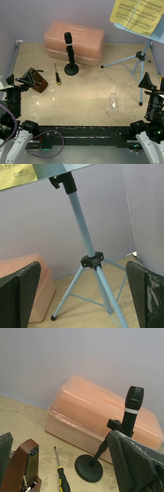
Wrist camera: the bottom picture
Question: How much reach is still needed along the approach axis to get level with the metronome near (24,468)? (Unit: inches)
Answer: around 1.9 in

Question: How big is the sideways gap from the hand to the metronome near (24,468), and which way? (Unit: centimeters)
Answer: 8.9 cm to the left

